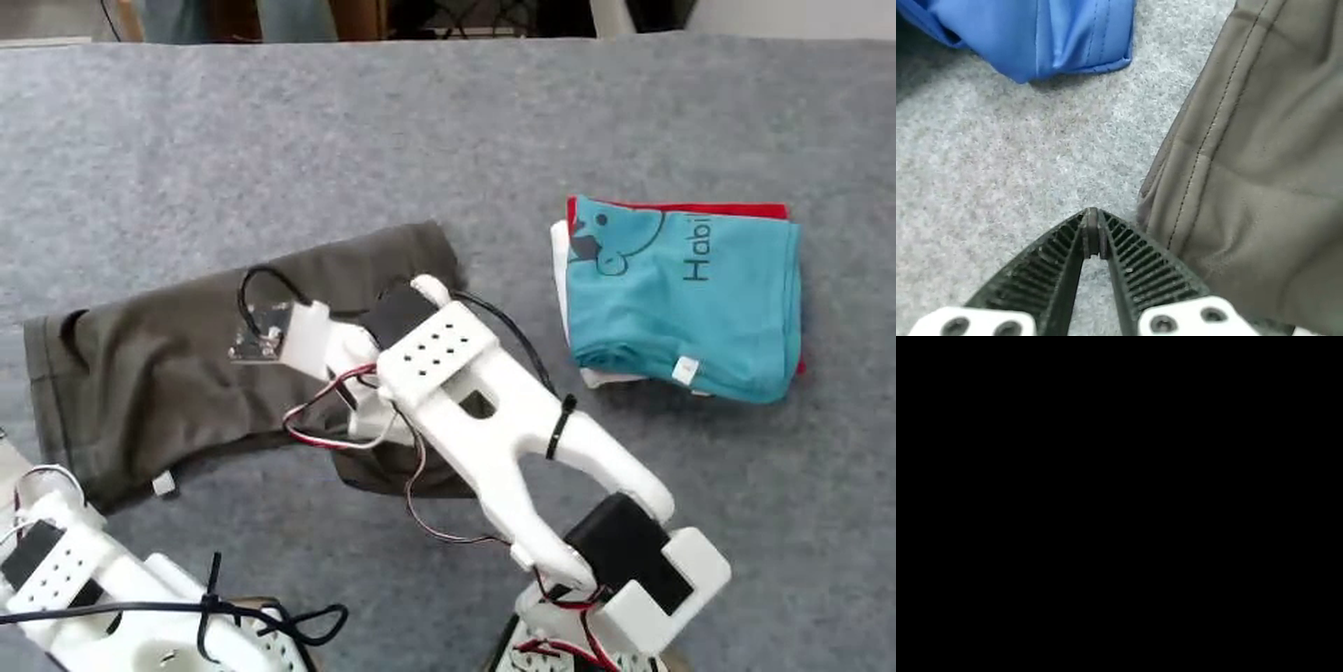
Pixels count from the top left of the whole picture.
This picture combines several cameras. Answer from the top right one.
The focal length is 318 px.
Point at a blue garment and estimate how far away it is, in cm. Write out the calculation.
Location: (1043, 34)
Opposite edges: (938, 41), (1132, 41)
Apparent size = 1132 − 938 = 194 px
Actual size ≈ 8.7 cm
Depth = focal length × actual size ÷ apparent size = 318 × 8.7 ÷ 194 = 14.3 cm
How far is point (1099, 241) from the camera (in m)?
0.12
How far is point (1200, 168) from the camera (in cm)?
12.8
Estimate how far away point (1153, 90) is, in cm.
14.5
